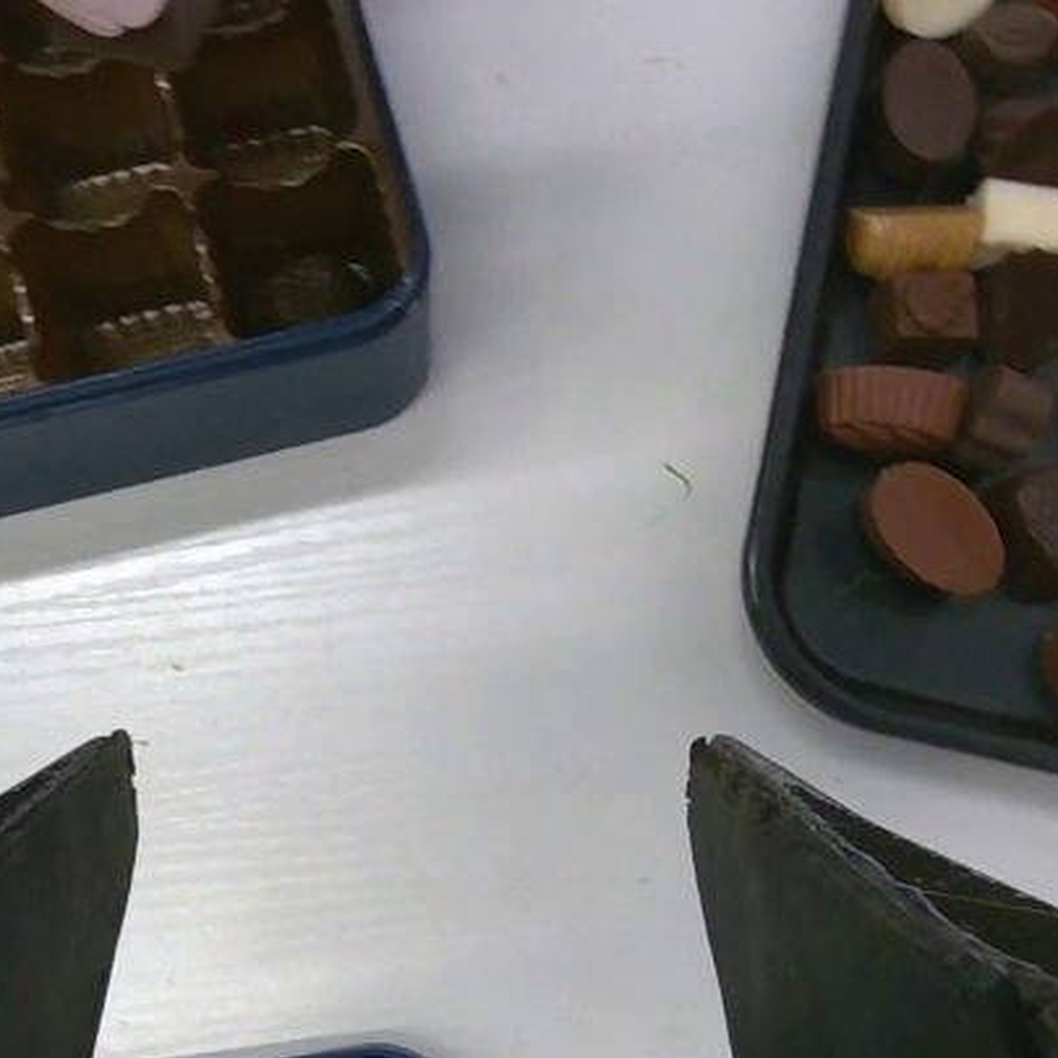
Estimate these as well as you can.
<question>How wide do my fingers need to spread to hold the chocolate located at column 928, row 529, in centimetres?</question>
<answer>About 2.7 centimetres across.</answer>
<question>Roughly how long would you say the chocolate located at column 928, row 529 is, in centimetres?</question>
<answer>3.8 centimetres end to end.</answer>
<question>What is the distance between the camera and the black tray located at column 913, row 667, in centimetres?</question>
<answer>The camera is 28.2 centimetres from the black tray located at column 913, row 667.</answer>
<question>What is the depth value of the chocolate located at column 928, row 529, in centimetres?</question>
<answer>About 27.3 centimetres from the camera.</answer>
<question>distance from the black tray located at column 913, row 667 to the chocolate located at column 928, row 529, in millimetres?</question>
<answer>roughly 35 millimetres</answer>
